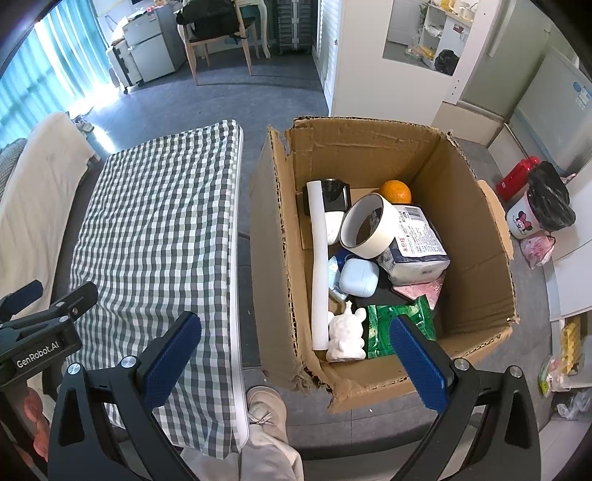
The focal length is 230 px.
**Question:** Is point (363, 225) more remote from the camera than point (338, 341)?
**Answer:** yes

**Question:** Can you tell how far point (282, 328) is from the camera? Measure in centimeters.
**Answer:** 17 cm

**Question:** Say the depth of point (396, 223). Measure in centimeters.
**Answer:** 26 cm

